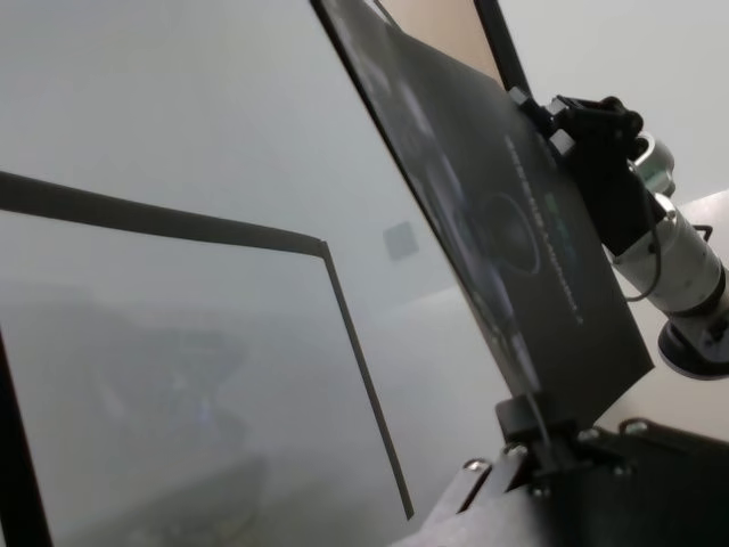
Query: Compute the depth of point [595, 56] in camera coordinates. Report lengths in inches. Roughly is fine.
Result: Roughly 63 in.
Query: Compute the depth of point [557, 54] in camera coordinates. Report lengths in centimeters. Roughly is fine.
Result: Roughly 162 cm.
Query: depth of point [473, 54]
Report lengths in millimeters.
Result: Roughly 1534 mm.
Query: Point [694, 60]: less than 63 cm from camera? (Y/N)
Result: N.
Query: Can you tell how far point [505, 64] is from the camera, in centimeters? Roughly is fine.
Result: Roughly 157 cm.
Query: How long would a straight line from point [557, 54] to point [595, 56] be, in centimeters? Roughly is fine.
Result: Roughly 8 cm.
